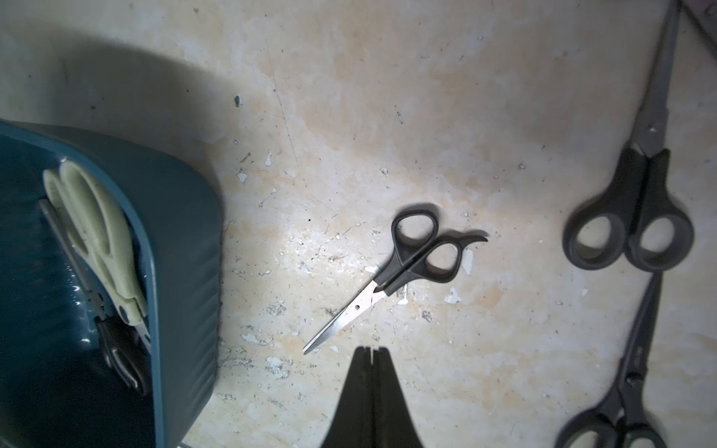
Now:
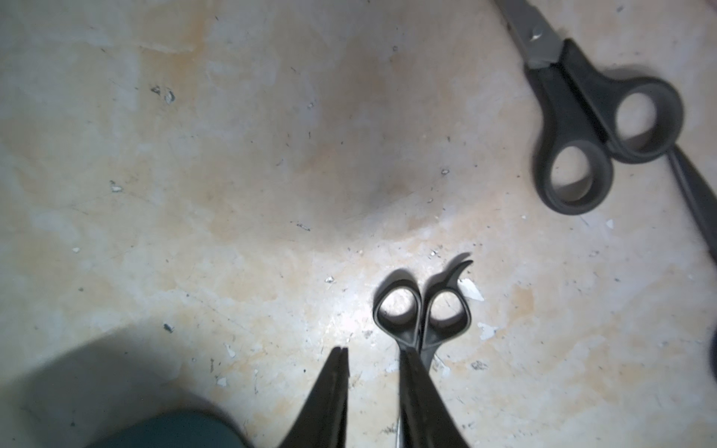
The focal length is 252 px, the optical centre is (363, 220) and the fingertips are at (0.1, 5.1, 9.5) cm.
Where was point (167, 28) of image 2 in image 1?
out of view
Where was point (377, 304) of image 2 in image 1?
[401, 216]
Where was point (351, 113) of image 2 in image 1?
[500, 69]
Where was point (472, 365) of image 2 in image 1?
[423, 312]
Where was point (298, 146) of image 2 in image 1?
[447, 58]
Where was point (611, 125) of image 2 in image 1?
[643, 227]
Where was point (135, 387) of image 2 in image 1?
[171, 123]
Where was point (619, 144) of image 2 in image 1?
[636, 243]
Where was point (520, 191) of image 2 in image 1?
[554, 223]
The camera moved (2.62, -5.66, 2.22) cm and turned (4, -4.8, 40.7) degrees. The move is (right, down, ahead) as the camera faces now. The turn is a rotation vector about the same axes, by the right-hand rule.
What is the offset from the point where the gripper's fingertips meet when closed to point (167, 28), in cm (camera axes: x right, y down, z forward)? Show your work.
Same point in image 1: out of view, so can't triangulate
Depth ~ 11.2 cm
Right of the camera ~ -8.8 cm
Down from the camera ~ -8.0 cm
Offset = (right, down, depth) - fingertips = (-8.8, -8.0, 11.2) - (0.1, 5.1, 9.5) = (-8.9, -13.1, 1.7) cm
Would closing now pinch that exact spot? no
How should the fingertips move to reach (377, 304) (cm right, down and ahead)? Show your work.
Same point in image 1: (401, 216)
Lens distortion: small
Without the rotation = (401, 216) rotated by (-4, 4.8, -40.7) degrees = (415, 201)
Parallax in y = 201 - 304 = -103 px
Pixels from centre = 201 - 220 = -19 px
Depth = (focal length * move down - pixels from centre * move ahead) / parallax = (252 * (-5.66) - (-19) * 2.22) / (-103) = (-1426.32 - (-42.18)) / (-103) = -1384.14 / (-103) = 13.4 cm
Right of the camera ~ 0.7 cm
Down from the camera ~ 4.2 cm
Offset = (right, down, depth) - fingertips = (0.7, 4.2, 13.4) - (0.1, 5.1, 9.5) = (0.6, -0.9, 3.9) cm
Would closing now pinch that exact spot? no
